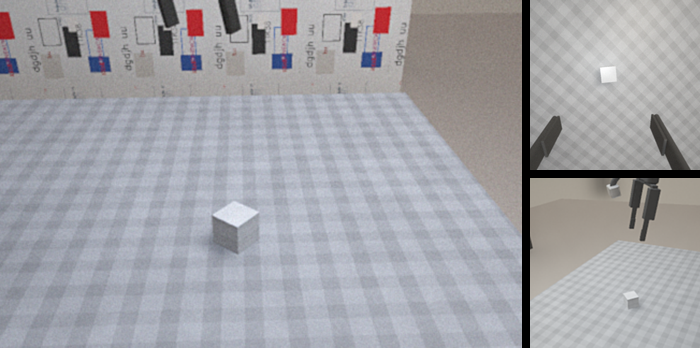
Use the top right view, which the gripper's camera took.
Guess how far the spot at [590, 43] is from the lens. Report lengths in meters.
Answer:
0.309 m
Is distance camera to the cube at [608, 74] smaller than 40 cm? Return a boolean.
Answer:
True
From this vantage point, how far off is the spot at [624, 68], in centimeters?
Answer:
32.9 cm
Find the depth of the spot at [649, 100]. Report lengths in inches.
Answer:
13.9 in
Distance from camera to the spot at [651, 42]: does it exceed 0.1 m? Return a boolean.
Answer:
True
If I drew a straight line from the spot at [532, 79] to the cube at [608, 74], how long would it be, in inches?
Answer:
7.3 in
